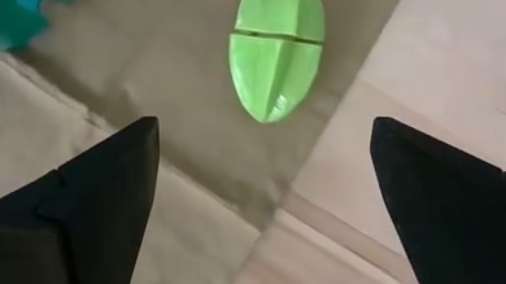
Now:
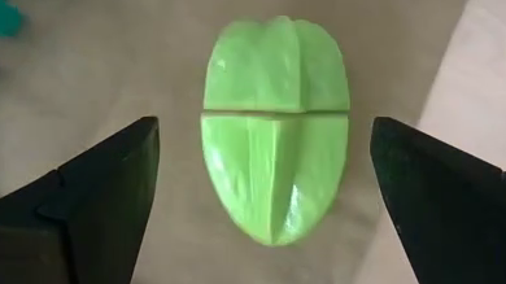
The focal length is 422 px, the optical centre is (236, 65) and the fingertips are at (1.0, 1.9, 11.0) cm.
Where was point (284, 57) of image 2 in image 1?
[288, 4]
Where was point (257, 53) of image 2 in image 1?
out of view
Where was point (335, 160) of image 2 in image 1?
[310, 72]
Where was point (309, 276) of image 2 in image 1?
[283, 145]
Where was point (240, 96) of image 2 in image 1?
[258, 25]
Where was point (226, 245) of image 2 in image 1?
[232, 121]
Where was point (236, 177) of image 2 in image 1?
[248, 75]
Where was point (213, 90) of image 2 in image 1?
[243, 17]
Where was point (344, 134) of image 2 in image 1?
[318, 57]
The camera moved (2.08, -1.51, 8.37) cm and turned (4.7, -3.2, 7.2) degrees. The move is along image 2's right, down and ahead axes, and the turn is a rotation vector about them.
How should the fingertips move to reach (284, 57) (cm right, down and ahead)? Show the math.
Same point in image 1: (288, 4)
Lens distortion: small
Corrected for the turn = (288, 4) rotated by (-4.7, 3.2, -7.2) degrees = (306, 31)
Shift in y = 31 − 57 = -26 px
Pixels from centre = 31 − 65 = -34 px
Depth = (focal length × move down − pixels from centre × move ahead) ÷ shift = (422 × (-1.51) − (-34) × 8.37) ÷ (-26) = (-637.22 − (-284.58)) ÷ (-26) = -352.64 ÷ (-26) = 13.6 cm
Right of the camera = (x − centre x) × depth ÷ focal length = (284 − 236) × 13.6 ÷ 422 = 1.5 cm
Down from the camera = (y − centre y) × depth ÷ focal length = (57 − 65) × 13.6 ÷ 422 = -0.3 cm
From the fingertips = (right, down, depth) − fingertips = (1.5, -0.3, 13.6) − (1.0, 1.9, 11.0) = (0.5, -2.2, 2.6) cm
Between the fingers? no
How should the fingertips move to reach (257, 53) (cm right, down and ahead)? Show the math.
Same point in image 1: out of view, so can't triangulate
Estimated depth ≈ 13.6 cm
Right of the camera = (x − centre x) × depth ÷ focal length = (257 − 236) × 13.6 ÷ 422 = 0.7 cm
Down from the camera = (y − centre y) × depth ÷ focal length = (53 − 65) × 13.6 ÷ 422 = -0.4 cm
From the fingertips = (right, down, depth) − fingertips = (0.7, -0.4, 13.6) − (1.0, 1.9, 11.0) = (-0.3, -2.3, 2.6) cm
Between the fingers? no
